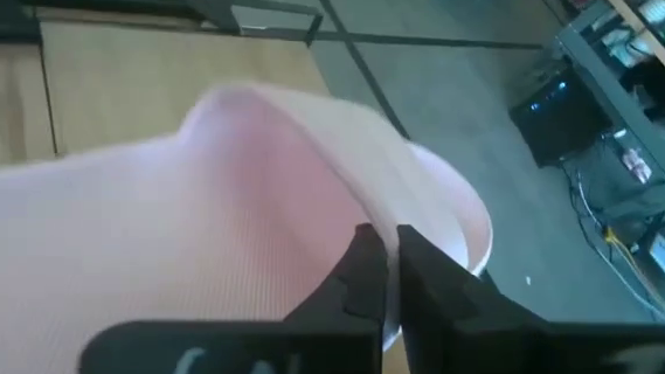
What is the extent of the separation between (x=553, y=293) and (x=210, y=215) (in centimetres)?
245.1

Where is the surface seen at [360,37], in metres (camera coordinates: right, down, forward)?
(0.184, -0.971, 2.454)

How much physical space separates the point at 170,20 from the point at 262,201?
1.342 feet

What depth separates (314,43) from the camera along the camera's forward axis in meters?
2.188

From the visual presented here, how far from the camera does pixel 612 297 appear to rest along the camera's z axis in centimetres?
239.6

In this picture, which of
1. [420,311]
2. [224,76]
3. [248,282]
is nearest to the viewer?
[420,311]

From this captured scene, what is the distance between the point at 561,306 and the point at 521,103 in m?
1.525

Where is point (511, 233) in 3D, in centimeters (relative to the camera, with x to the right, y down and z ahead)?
(106.3, 27.4, 221.3)

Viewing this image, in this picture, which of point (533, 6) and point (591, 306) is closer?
point (591, 306)

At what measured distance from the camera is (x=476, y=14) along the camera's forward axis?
360.5cm

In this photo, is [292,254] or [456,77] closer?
[292,254]

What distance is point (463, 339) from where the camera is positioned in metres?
0.052

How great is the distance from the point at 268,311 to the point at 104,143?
0.154m

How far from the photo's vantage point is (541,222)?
241.4 cm

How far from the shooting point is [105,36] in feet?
0.820

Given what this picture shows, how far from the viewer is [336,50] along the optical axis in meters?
2.251

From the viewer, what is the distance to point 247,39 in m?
0.313

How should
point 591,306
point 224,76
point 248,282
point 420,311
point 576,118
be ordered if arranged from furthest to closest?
1. point 576,118
2. point 591,306
3. point 224,76
4. point 248,282
5. point 420,311

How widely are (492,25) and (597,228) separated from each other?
2.165 m

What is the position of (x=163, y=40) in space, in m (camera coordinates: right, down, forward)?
(-0.120, -0.104, 0.271)

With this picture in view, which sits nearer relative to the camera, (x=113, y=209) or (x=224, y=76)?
(x=113, y=209)

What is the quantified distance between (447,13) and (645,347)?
3720mm

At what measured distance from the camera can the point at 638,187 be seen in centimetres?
284.1
